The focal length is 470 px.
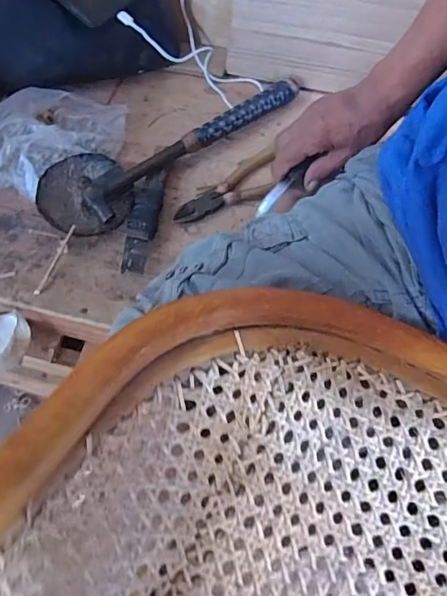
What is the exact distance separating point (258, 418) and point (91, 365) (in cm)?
11.2

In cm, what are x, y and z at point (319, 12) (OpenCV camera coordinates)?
(11.5, -34.5, 50.6)

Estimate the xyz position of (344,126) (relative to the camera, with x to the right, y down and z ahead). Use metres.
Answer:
(0.113, -0.165, 0.420)

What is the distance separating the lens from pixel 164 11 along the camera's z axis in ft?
1.712

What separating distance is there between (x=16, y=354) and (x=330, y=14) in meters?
0.505

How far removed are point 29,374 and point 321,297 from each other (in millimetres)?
374

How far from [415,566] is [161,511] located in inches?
5.94

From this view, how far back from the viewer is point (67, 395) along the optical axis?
0.832ft

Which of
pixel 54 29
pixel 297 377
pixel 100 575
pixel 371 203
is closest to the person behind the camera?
pixel 100 575

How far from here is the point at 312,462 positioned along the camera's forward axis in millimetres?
323

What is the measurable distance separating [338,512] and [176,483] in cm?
9.9

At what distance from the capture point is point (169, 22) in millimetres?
528

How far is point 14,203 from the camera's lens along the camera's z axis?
0.485 metres

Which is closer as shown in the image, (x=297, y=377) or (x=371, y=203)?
(x=297, y=377)

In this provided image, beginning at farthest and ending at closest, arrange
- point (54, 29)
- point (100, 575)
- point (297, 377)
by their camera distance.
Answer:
point (54, 29) > point (297, 377) > point (100, 575)

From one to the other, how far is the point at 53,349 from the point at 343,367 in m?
0.309

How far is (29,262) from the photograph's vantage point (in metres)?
0.463

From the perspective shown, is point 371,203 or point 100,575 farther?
point 371,203

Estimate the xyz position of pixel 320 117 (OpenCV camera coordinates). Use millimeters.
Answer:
(94, -181, 435)

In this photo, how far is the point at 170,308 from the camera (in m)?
0.297

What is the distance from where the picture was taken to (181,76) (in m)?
0.578

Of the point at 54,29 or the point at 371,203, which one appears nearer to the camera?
the point at 371,203

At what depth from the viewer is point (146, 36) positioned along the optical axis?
484mm
